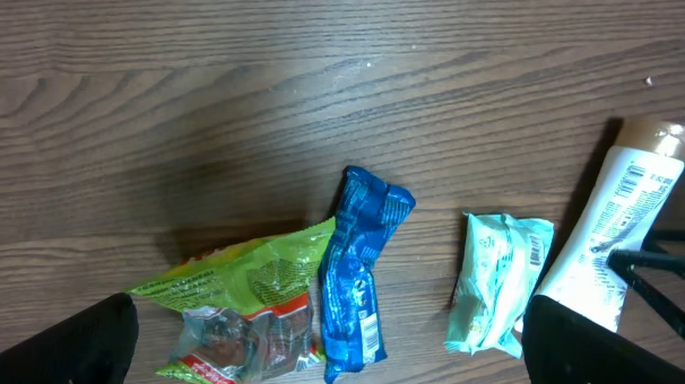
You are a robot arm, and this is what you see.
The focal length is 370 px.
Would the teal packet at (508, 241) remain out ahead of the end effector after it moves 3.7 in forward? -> Yes.
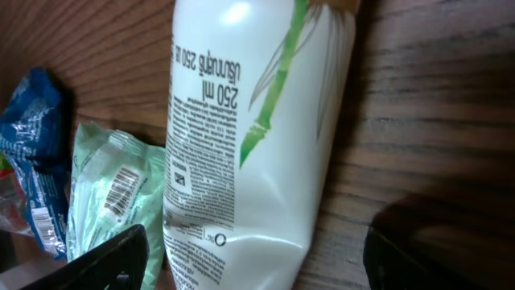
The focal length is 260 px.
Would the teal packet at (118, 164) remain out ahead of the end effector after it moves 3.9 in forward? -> No.
